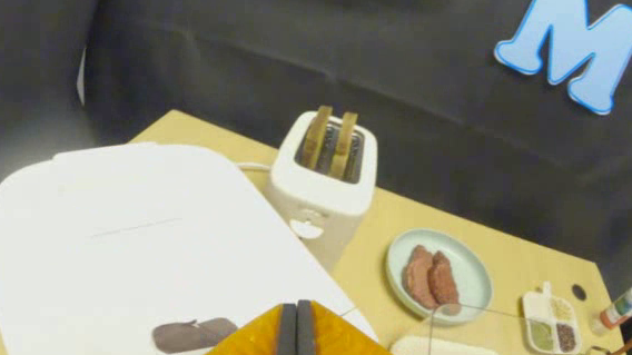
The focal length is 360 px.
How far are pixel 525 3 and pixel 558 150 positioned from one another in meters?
0.397

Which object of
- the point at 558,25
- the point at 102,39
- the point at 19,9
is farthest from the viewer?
the point at 102,39

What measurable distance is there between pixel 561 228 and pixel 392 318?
68.0 centimetres

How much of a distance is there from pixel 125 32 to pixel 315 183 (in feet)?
2.217

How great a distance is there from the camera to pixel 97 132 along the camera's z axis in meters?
0.902

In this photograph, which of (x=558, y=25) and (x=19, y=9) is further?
(x=558, y=25)

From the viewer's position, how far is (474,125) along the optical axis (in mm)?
746

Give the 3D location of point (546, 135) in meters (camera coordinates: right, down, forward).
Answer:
(0.549, -0.102, 0.708)

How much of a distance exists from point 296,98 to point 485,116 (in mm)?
435

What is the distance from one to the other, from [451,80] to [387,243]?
40.8cm

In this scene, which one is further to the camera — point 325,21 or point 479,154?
point 479,154

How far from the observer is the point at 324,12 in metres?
0.657

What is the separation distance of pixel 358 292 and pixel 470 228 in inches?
15.15

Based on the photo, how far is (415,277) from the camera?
0.546 meters

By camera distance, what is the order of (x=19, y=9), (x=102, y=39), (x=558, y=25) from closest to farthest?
(x=19, y=9) < (x=558, y=25) < (x=102, y=39)

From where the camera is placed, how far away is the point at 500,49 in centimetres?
63.8

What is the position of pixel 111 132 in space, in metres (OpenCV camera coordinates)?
(-0.586, -0.138, 0.893)

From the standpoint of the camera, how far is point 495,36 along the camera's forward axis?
0.624 metres

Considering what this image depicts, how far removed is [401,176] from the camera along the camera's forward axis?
34.02 inches

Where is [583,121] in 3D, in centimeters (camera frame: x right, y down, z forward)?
(63.7, -13.3, 65.6)

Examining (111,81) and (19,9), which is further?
(111,81)

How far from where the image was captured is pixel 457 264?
633 millimetres

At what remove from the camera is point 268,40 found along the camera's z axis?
27.76 inches
